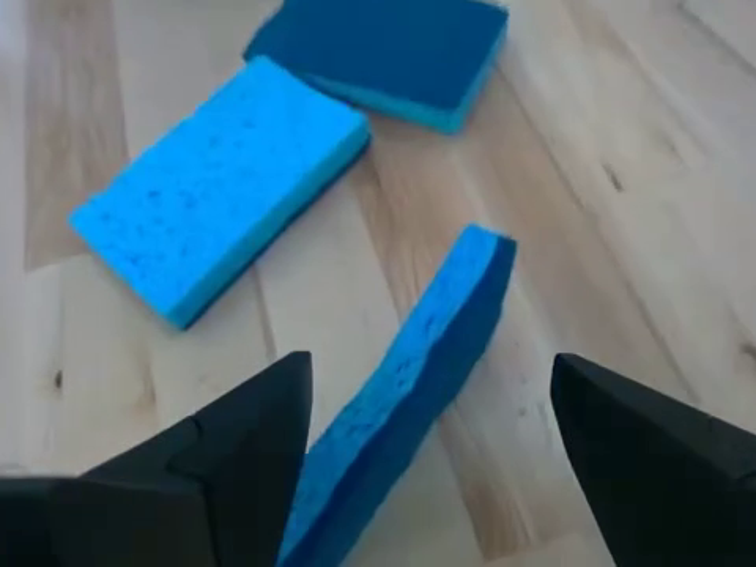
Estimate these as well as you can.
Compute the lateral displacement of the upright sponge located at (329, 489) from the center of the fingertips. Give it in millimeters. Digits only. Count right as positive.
-22

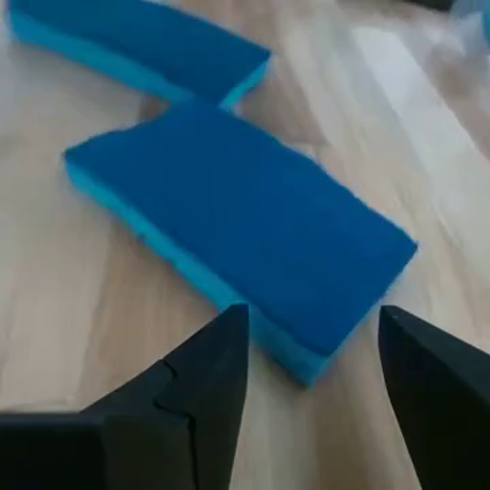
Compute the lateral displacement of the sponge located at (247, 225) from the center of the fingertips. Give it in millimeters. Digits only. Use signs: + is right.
-19

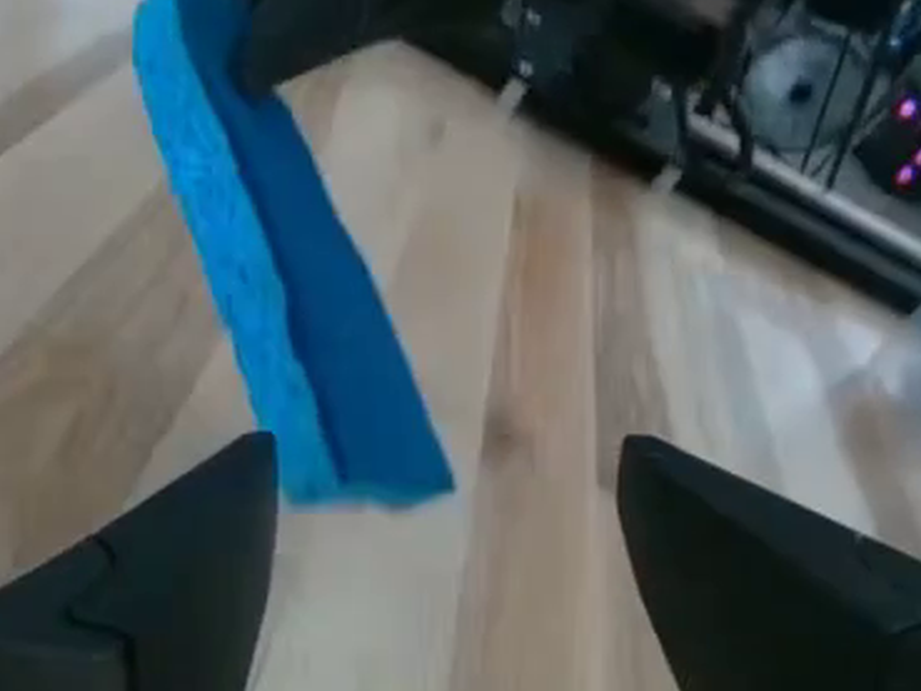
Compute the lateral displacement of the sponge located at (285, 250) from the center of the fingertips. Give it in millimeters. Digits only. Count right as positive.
-28

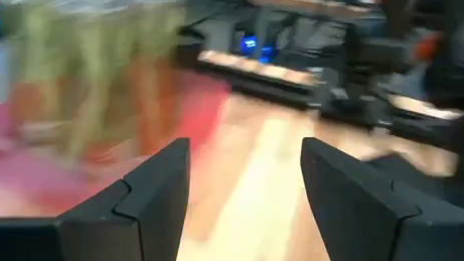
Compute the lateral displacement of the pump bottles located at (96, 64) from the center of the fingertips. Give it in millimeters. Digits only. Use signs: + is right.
-111

